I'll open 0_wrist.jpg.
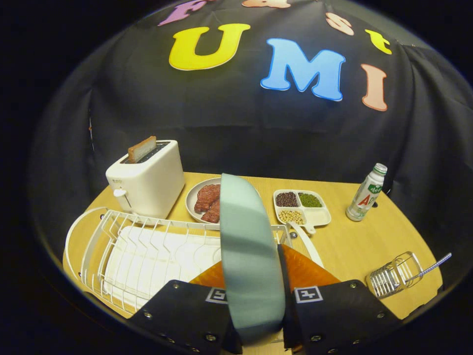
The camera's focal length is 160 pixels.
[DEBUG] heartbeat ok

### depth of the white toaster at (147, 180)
It's about 0.289 m away.

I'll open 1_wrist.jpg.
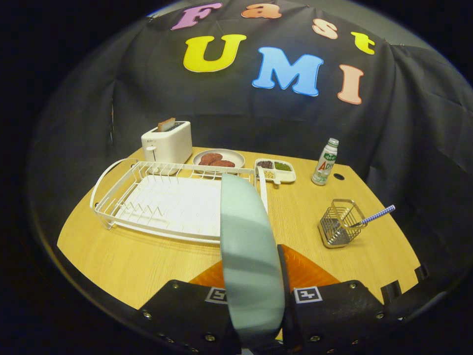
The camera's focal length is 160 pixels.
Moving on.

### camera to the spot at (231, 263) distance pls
Its depth is about 0.070 m.

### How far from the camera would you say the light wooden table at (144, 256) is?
0.265 m from the camera.

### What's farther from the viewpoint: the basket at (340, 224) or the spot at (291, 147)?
The spot at (291, 147) is farther.

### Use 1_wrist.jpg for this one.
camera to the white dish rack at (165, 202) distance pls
0.411 m from the camera.

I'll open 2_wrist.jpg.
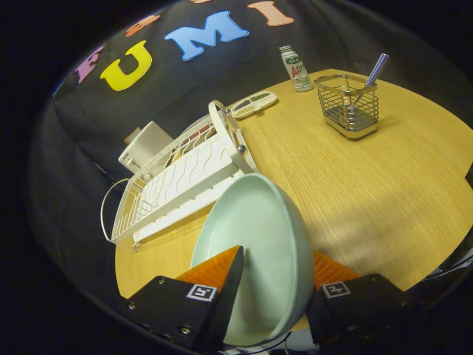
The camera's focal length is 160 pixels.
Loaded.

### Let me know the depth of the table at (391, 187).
It's 0.118 m away.

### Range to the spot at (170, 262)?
0.240 m, roughly.

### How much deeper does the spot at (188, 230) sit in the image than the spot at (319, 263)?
That's about 0.181 m.

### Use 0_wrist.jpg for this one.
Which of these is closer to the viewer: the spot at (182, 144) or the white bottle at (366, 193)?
The white bottle at (366, 193) is closer to the camera.

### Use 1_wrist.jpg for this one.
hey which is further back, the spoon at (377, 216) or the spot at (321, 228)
My answer is the spot at (321, 228).

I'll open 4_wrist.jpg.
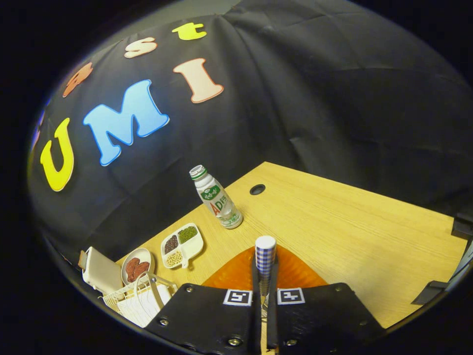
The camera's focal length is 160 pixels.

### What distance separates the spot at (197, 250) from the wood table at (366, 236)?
The distance is about 0.380 m.

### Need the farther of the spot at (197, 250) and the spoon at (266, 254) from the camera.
The spot at (197, 250) lies farther out.

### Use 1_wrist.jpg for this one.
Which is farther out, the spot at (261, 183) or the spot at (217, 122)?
It's the spot at (217, 122).

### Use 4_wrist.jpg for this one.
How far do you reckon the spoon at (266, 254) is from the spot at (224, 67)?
Best guess: 0.967 m.

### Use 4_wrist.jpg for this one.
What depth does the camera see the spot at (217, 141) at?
About 0.745 m.

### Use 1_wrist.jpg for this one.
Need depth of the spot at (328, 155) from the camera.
Somewhere near 0.476 m.

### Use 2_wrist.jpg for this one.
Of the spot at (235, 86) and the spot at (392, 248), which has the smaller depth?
The spot at (392, 248) is the nearer one.

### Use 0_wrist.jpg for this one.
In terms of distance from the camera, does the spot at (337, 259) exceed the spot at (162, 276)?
yes

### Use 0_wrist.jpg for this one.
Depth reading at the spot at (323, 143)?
Roughly 0.602 m from the viewpoint.

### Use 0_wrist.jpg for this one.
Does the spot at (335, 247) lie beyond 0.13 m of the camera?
yes

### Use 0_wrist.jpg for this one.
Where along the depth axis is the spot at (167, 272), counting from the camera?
It's roughly 0.230 m from the lens.

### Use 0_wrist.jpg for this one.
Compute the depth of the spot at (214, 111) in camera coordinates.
0.546 m or so.

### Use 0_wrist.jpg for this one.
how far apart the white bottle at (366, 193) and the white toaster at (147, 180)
Around 0.507 m, point to point.

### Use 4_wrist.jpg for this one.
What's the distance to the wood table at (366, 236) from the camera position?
It's 0.194 m away.

